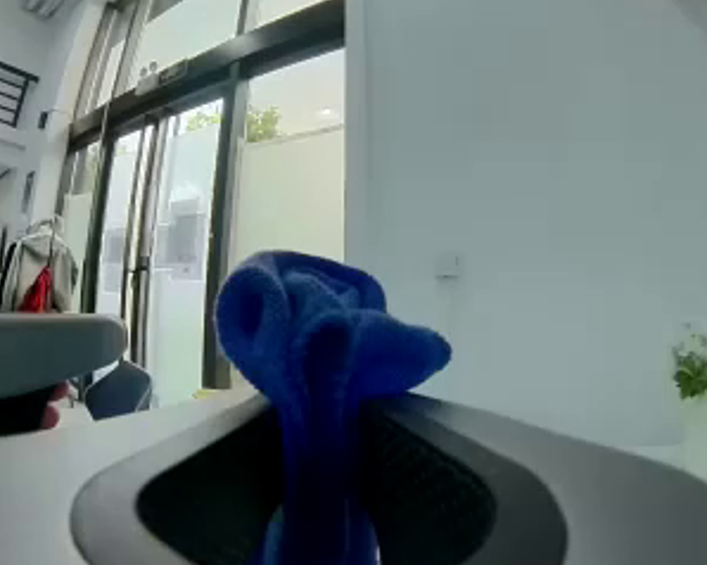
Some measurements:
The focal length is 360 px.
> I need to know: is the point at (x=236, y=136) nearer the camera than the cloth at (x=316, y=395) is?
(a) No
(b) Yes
(a) No
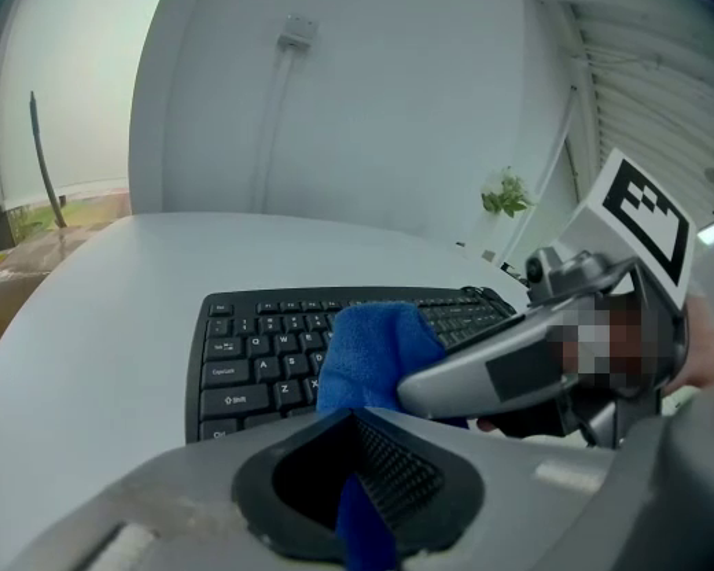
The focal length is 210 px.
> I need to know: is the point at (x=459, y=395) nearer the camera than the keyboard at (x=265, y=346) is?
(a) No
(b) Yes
(b) Yes
